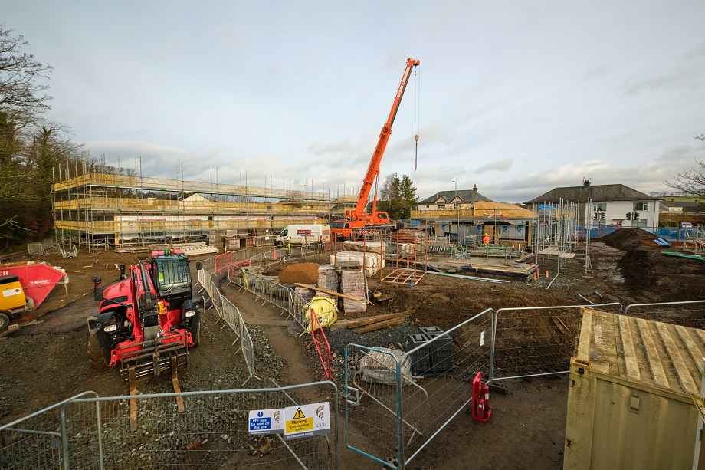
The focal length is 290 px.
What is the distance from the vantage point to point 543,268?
18.9 metres

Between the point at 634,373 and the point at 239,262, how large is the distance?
19.3m

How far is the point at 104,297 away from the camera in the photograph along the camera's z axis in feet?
25.5

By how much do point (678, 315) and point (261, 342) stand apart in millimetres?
13823

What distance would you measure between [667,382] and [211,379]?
776cm

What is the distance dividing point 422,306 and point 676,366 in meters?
8.28

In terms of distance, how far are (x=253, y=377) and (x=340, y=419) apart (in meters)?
2.50

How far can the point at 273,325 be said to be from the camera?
1017 cm

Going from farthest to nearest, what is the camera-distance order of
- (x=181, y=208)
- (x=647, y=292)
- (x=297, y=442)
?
1. (x=181, y=208)
2. (x=647, y=292)
3. (x=297, y=442)

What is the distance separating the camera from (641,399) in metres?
3.05

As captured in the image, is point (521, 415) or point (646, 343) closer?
point (646, 343)

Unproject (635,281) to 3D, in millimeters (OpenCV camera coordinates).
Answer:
(14573, 2406, 14703)

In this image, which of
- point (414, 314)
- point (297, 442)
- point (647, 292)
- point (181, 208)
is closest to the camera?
point (297, 442)

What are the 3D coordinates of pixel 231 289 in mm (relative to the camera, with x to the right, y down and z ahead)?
(-6324, 2833, 14875)

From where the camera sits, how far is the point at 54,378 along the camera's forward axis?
271 inches

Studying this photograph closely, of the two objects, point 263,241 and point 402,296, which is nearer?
point 402,296

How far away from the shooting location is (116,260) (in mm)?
20906

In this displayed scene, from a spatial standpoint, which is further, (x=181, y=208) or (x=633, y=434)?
(x=181, y=208)

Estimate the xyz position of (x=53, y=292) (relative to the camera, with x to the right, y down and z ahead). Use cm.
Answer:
(-1453, 279, 1387)

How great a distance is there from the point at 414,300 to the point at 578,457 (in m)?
8.52

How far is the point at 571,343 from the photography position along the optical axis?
26.2 ft

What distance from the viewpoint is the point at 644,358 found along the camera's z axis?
338 cm

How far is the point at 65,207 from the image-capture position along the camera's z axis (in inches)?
1150
